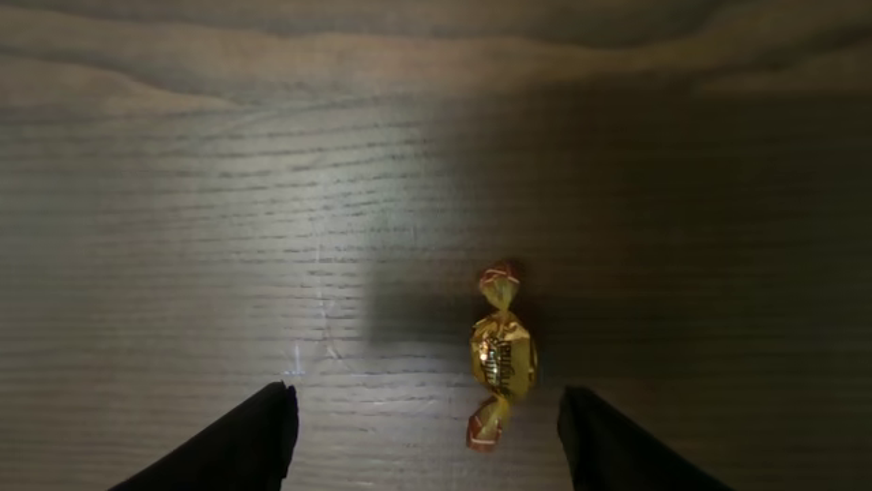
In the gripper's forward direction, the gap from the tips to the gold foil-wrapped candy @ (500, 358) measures 2.6 centimetres.
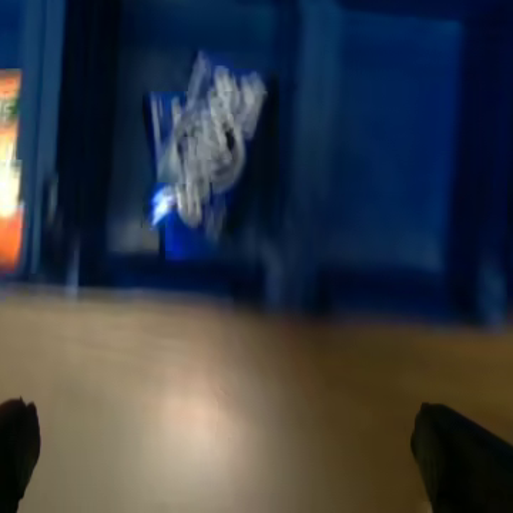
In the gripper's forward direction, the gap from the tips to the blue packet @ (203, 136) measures 12.8 centimetres.
